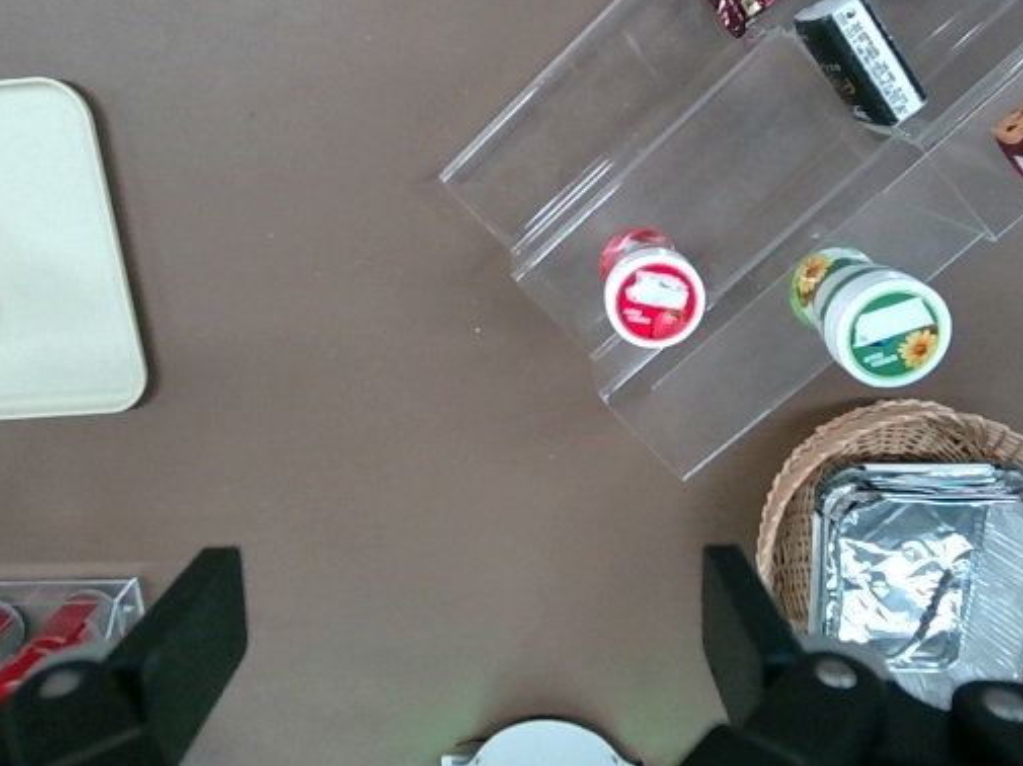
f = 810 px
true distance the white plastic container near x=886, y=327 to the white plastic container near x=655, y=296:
106 millimetres.
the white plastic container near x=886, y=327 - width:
49 millimetres.
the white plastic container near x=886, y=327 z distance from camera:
371 millimetres.
